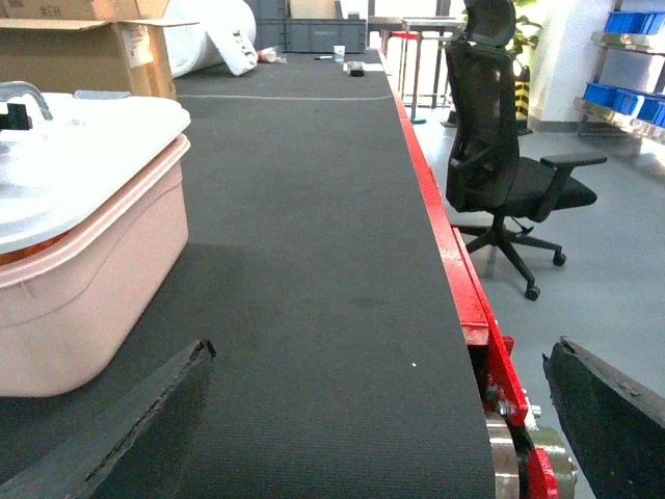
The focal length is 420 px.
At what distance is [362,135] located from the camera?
1.051 m

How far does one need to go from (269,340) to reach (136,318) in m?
0.136

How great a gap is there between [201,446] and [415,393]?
0.593ft

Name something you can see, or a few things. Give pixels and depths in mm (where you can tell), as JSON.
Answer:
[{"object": "brown cardboard box", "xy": [72, 53]}, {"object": "black office chair", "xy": [498, 177], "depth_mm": 1613}]

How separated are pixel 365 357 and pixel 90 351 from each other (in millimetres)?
237

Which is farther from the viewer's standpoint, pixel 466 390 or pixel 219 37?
pixel 219 37

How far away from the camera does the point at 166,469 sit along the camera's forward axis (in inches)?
3.28

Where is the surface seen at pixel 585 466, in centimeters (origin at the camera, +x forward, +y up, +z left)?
(8.6, -4.4, -5.2)

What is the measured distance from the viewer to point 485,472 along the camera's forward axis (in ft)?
1.026

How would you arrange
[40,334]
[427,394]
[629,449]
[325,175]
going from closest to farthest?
[629,449] → [40,334] → [427,394] → [325,175]

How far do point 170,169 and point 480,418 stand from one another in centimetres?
39.5

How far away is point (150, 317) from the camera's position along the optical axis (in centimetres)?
43.9

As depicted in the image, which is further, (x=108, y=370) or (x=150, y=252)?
(x=150, y=252)

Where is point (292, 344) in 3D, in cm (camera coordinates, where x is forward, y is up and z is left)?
(40.9, -8.5, 4.5)

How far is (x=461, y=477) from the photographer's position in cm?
31.0

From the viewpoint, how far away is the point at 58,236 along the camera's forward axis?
0.285 metres

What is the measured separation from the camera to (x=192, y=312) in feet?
1.473

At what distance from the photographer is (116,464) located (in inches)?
2.69
